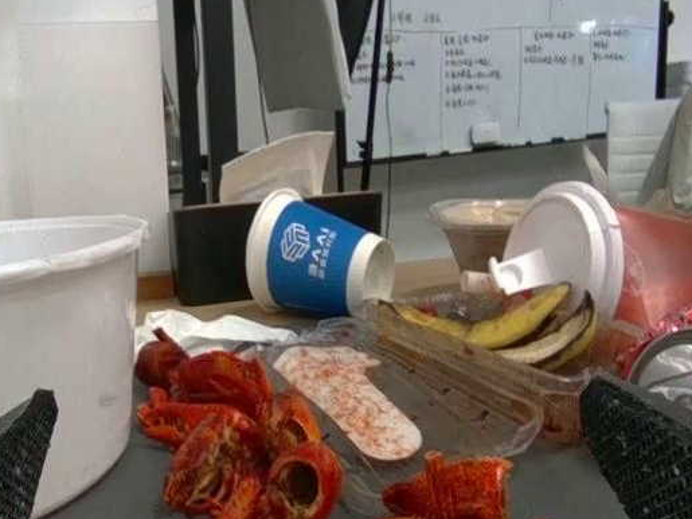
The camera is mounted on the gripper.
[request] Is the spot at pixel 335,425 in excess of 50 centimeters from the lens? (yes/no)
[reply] no
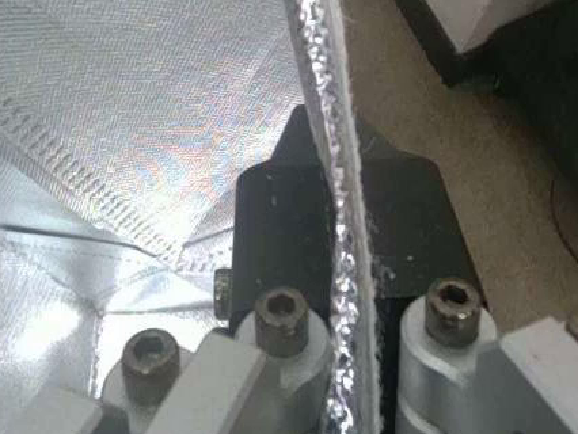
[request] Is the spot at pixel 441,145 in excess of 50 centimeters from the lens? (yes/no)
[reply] yes
